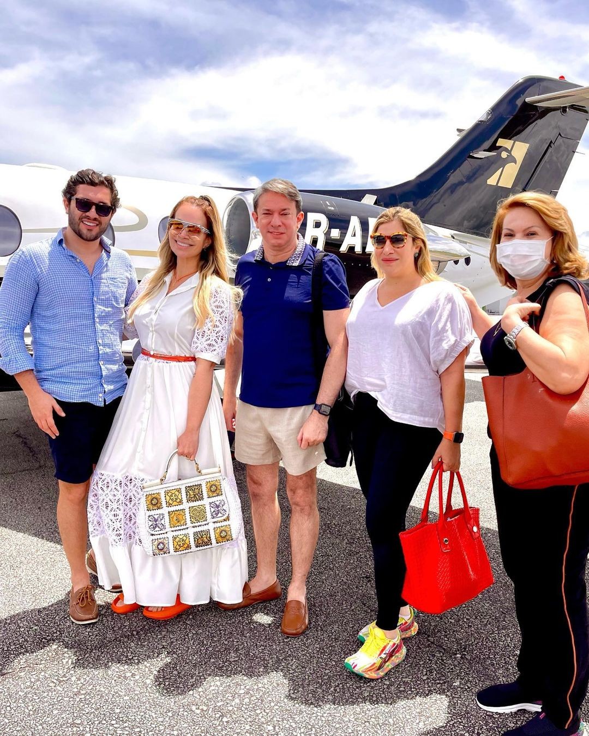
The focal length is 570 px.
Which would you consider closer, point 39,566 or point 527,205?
point 527,205

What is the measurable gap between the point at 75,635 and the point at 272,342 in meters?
1.60

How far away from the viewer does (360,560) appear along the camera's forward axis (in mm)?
3383

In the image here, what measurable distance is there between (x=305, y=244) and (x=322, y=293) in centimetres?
28

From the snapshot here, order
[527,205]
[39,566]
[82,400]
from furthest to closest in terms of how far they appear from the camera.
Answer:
[39,566] → [82,400] → [527,205]

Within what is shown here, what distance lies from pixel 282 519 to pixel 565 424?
2.64 m

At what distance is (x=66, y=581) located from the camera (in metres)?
3.03

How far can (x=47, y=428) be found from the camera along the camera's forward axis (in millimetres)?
2480

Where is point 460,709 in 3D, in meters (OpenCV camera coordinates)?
(0.63, 1.30, 2.14)

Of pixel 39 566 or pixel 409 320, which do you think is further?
pixel 39 566

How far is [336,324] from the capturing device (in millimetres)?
2564

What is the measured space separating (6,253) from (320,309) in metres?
3.88

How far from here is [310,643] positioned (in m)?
2.55

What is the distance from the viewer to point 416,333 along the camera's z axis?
224 centimetres

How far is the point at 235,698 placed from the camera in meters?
2.18

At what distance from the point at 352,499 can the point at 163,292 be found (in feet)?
8.04

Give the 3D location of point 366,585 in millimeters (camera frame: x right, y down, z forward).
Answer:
(392, 1192, 3092)

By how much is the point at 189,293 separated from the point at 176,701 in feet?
5.46

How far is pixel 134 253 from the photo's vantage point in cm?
586

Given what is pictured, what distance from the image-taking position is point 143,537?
2518mm

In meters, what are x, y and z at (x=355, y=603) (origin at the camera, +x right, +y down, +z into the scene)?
(0.31, 1.21, 2.90)

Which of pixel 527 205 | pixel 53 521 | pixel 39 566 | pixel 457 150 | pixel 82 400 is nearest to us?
pixel 527 205
